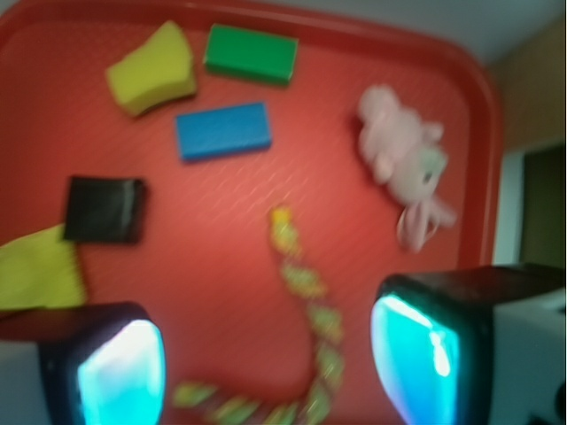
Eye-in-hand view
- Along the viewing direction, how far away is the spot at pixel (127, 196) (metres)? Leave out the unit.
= 0.199
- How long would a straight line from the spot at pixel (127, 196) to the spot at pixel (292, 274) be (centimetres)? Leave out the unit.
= 13.0
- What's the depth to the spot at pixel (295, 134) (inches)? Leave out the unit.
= 9.0
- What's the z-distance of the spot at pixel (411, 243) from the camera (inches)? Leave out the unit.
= 8.8
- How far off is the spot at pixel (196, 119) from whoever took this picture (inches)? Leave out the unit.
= 8.4
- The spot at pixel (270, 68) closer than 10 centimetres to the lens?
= No
